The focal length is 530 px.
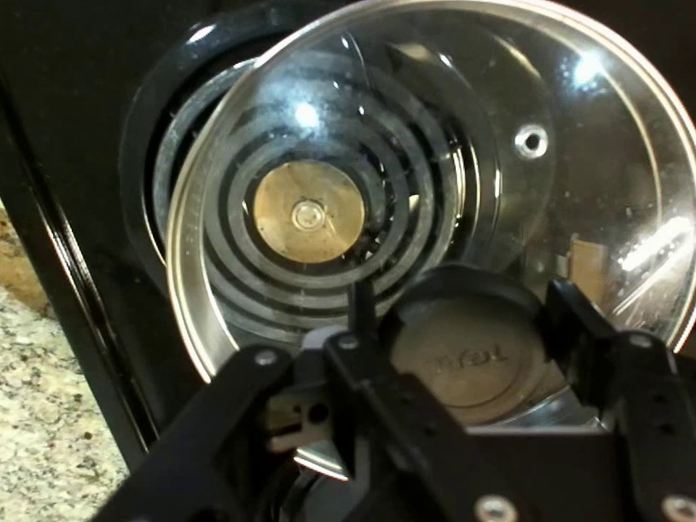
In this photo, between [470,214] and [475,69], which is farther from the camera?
[470,214]

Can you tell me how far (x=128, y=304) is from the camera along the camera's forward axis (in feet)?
0.96

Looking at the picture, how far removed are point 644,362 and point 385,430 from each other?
2.47 inches

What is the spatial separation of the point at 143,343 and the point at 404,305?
0.660ft

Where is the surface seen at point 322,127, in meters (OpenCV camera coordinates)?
(-0.011, -0.060, 0.241)

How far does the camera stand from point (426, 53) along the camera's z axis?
0.21 m

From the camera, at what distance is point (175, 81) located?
0.24 metres

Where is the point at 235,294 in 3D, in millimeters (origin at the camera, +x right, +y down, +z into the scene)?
(-59, 18, 279)

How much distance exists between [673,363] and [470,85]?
0.463 ft

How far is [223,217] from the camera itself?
26.2 centimetres

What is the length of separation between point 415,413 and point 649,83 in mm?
154

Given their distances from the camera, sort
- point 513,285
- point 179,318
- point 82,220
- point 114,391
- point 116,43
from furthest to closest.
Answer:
point 114,391, point 82,220, point 116,43, point 179,318, point 513,285

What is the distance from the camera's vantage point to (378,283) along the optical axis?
0.901 feet

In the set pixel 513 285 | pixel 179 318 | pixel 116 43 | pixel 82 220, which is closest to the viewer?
pixel 513 285

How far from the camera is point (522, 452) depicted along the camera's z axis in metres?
0.09

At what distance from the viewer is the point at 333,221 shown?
0.26 m

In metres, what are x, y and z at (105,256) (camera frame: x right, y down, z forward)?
(-0.125, -0.002, 0.280)

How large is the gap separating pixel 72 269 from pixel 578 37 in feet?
0.83

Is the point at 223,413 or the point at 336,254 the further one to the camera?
the point at 336,254

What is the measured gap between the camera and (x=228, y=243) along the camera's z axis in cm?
26.8

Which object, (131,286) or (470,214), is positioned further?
(131,286)

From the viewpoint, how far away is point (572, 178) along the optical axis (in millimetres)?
222

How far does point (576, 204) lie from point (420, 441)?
0.17 m
